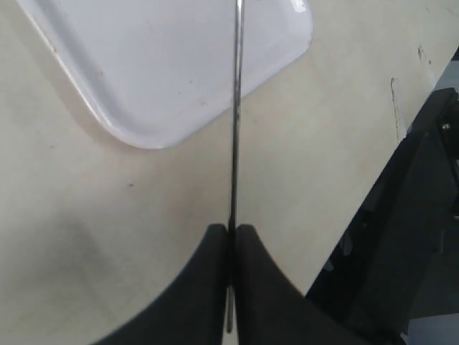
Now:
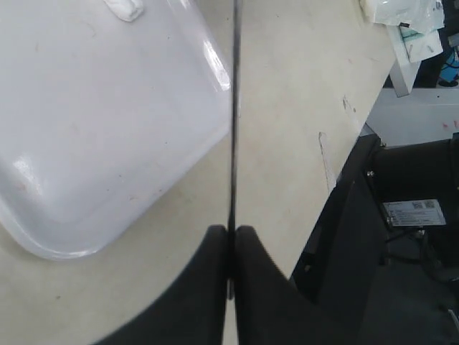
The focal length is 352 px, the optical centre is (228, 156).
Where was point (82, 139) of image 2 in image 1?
[156, 37]
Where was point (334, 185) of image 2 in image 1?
[404, 136]
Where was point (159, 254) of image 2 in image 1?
[225, 166]
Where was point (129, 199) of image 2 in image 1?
[199, 104]
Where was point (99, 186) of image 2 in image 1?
[171, 87]
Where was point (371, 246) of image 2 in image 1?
[438, 207]
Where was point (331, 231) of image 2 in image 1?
[396, 185]
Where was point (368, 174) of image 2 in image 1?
[444, 127]
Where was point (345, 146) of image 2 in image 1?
[417, 98]
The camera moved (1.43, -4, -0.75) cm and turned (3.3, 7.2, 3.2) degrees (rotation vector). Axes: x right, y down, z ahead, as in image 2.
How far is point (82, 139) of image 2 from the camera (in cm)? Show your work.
Same point in image 1: (156, 37)
Lens distortion: small
Without the rotation = (156, 37) rotated by (-3.3, -7.2, -3.2) degrees = (104, 61)
Disparity in y = 61 − 139 = -78 px
Pixels from centre = 61 − 156 = -95 px
Depth = (focal length × move down − pixels from centre × move ahead) ÷ disparity = (352 × (-4) − (-95) × (-0.75)) ÷ (-78) = (-1408 − 71.25) ÷ (-78) = -1479.25 ÷ (-78) = 19.0 cm
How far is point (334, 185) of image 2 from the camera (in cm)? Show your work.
Same point in image 1: (404, 136)
Lens distortion: small
Without the rotation = (404, 136) rotated by (-3.3, -7.2, -3.2) degrees = (351, 149)
Disparity in y = 149 − 185 = -36 px
Pixels from centre = 149 − 156 = -7 px
Depth = (focal length × move down − pixels from centre × move ahead) ÷ disparity = (352 × (-4) − (-7) × (-0.75)) ÷ (-36) = (-1408 − 5.25) ÷ (-36) = -1413.25 ÷ (-36) = 39.3 cm
